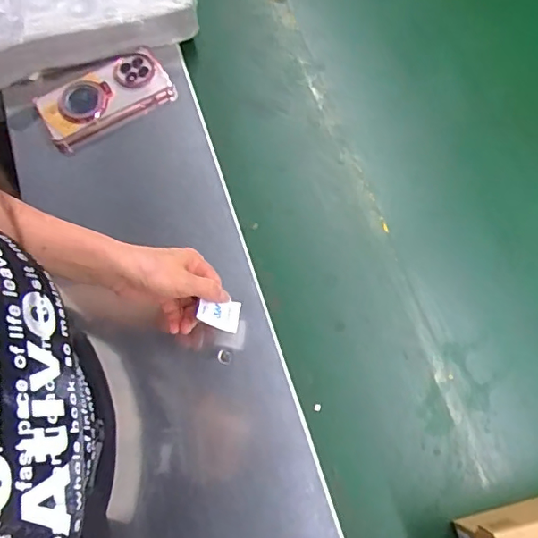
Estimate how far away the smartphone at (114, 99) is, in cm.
66.4
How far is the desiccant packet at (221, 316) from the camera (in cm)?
52.4
